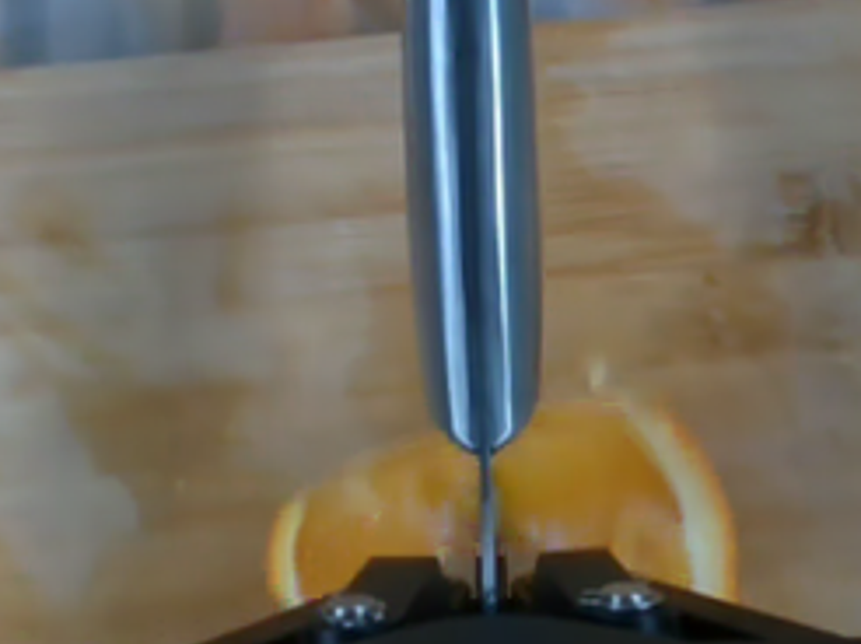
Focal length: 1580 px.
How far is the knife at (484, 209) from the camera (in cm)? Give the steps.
Physical size ≈ 1.3 cm
Edge pixels: (411, 212), (537, 207)
Size in the image = √((537 - 411)² + (212 - 207)²) = 126 px
Distance = focal length × physical size / size in the image = 1580 × 1.3 / 126 = 16.3 cm
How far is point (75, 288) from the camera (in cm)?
33.1
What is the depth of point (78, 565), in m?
0.320
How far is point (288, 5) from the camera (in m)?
0.360
